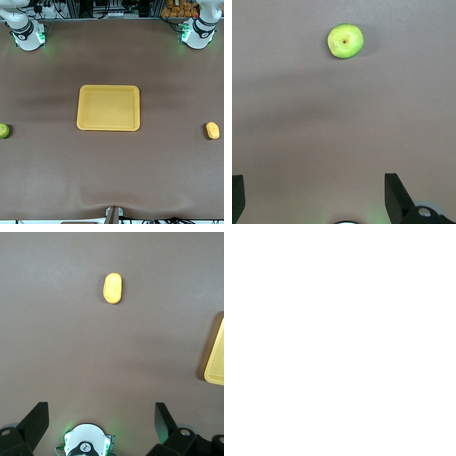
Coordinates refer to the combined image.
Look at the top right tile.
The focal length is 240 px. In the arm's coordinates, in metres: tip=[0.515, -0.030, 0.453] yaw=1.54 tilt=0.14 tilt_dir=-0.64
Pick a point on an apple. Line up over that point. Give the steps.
Apple: pixel (345, 40)
Going straight down, the gripper lands at: (338, 74)
Gap right in the picture ≈ 0.018 m
Gap up in the picture ≈ 0.085 m
Picture right, in the arm's axes = (cos(yaw), sin(yaw)) = (cos(1.54), sin(1.54)) = (0.031, 1.000)
Picture up, in the arm's axes = (-sin(yaw), cos(yaw)) = (-1.000, 0.031)
Move = gap right × picture right + gap up × picture up = 0.018 × (0.031, 1.000) + 0.085 × (-1.000, 0.031) = (-0.084, 0.021) m
Goal = tip + move = (0.515, -0.030) + (-0.084, 0.021) = (0.431, -0.009) m
Length of the move = √((-0.084)² + 0.021²) = 0.087 m
Already lined up (within 0.02 m)? 0.087 ≥ 0.02, so no
